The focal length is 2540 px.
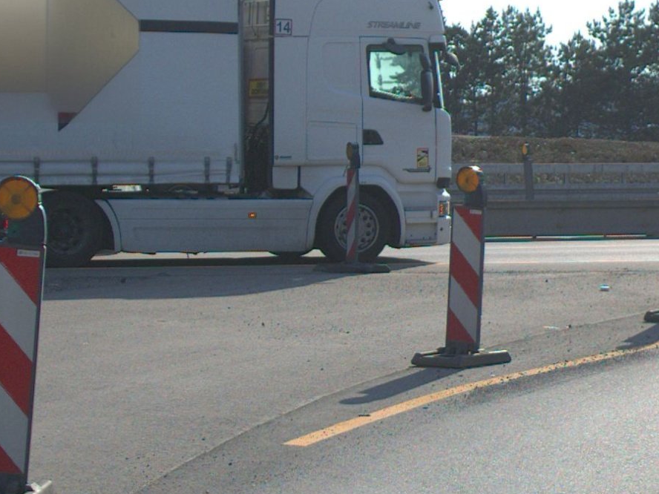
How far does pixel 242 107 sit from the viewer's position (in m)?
30.6

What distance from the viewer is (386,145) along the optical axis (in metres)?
31.4

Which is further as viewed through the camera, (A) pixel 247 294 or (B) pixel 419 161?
(B) pixel 419 161

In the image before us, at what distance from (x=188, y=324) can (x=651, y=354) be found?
4.18 m

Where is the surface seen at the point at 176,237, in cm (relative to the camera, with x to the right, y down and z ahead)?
(-183, -11, 3041)

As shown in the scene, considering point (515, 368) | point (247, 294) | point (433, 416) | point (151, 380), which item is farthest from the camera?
point (247, 294)

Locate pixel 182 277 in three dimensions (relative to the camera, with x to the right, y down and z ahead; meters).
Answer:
(-1.59, 0.33, 27.73)

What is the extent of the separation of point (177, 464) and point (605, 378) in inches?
225

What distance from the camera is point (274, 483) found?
12780mm

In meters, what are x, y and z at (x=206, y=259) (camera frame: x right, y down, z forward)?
(-1.52, 0.15, 31.49)

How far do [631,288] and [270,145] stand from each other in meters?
6.96

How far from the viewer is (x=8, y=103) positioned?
1163 inches

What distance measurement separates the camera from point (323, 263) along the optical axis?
30.8 m

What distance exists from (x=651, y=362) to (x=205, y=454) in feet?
22.0

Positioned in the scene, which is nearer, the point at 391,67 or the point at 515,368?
the point at 515,368

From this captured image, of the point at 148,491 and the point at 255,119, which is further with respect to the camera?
the point at 255,119

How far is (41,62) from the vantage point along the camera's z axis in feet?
97.3

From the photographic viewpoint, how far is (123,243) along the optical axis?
30735 millimetres

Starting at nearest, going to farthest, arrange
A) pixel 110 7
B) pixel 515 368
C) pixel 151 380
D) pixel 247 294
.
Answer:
1. pixel 151 380
2. pixel 515 368
3. pixel 247 294
4. pixel 110 7

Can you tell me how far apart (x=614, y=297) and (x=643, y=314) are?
79.1 inches

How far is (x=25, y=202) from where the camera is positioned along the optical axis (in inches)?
1173

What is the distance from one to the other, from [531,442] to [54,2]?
15943 millimetres

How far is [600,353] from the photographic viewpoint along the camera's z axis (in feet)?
66.4
